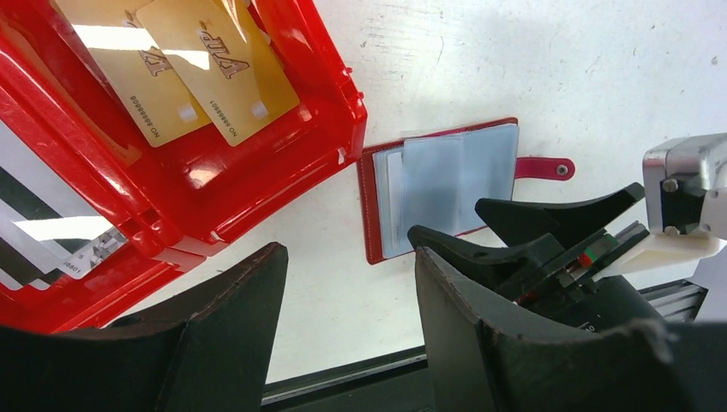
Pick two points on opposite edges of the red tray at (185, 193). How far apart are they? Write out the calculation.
Physical size ≈ 15.5 cm
Edges: (49, 165), (348, 165)
Size in pixels = 348 - 49 = 299 px
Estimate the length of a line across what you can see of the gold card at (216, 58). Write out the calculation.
Physical size ≈ 5.3 cm
Edges: (184, 81), (258, 29)
Size in pixels = sqrt((258 - 184)^2 + (81 - 29)^2) = 90 px
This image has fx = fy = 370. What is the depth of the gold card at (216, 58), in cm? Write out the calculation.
Distance = focal length * physical size / size in pixels = 370 * 5.3 / 90 = 21.8 cm
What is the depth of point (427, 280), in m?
0.12
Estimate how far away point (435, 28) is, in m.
0.28
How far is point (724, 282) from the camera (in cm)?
61.4
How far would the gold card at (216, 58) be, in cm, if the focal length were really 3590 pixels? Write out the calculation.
Distance = focal length * physical size / size in pixels = 3590 * 5.3 / 90 = 211.4 cm
